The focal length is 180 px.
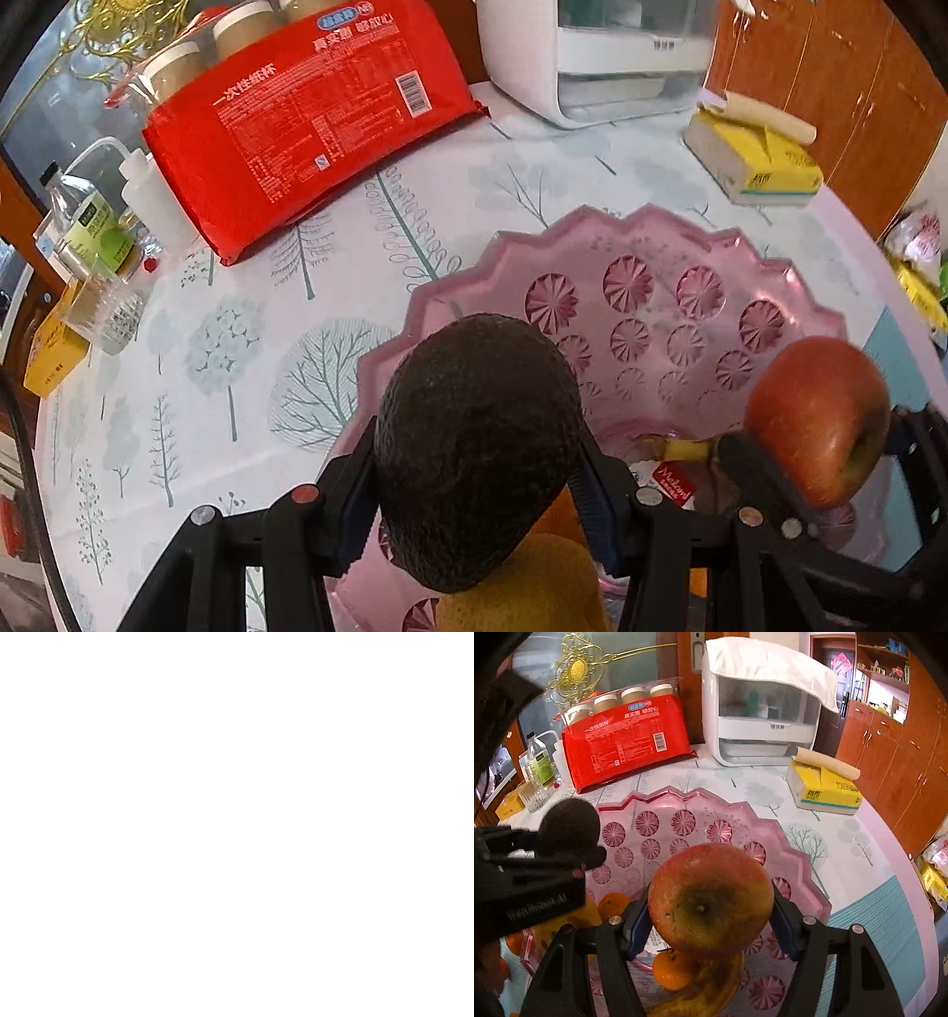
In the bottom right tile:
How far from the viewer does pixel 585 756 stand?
28.1cm

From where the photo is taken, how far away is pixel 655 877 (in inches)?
3.47

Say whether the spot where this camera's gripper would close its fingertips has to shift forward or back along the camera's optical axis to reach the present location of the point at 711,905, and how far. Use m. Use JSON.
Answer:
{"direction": "back", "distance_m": 0.053}

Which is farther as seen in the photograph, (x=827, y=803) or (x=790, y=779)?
(x=790, y=779)

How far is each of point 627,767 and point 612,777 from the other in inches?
1.54

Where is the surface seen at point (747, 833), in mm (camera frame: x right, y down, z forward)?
(35, -2, 175)

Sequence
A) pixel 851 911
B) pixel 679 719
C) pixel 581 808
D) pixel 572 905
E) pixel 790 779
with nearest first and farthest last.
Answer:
pixel 572 905 < pixel 581 808 < pixel 851 911 < pixel 790 779 < pixel 679 719

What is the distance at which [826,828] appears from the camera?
252 millimetres

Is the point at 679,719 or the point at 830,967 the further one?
the point at 679,719

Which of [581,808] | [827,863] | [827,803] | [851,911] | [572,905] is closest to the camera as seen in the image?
[572,905]

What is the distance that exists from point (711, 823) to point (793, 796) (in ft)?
0.628

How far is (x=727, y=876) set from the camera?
0.080 metres

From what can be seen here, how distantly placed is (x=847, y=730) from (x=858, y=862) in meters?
1.932

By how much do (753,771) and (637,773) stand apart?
0.843 ft

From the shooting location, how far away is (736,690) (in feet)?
0.804

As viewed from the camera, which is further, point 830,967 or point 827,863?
point 827,863

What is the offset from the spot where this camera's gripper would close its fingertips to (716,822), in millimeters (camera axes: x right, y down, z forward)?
(4, -50, 63)

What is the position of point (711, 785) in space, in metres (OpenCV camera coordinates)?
(-0.001, -0.094, 0.327)

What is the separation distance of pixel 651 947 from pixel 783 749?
432mm

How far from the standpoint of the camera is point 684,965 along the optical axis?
4.34 inches

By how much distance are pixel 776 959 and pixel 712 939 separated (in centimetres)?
7.6

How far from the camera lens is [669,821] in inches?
7.96

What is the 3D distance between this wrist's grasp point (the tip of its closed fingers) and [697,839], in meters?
0.078

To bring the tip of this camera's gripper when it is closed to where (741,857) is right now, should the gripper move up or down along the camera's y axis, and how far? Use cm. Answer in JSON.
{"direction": "up", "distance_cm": 2.6}

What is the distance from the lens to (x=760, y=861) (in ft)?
0.537

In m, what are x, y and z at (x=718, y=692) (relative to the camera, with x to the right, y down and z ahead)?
(0.012, -0.251, 0.243)

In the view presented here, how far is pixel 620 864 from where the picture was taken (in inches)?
7.42
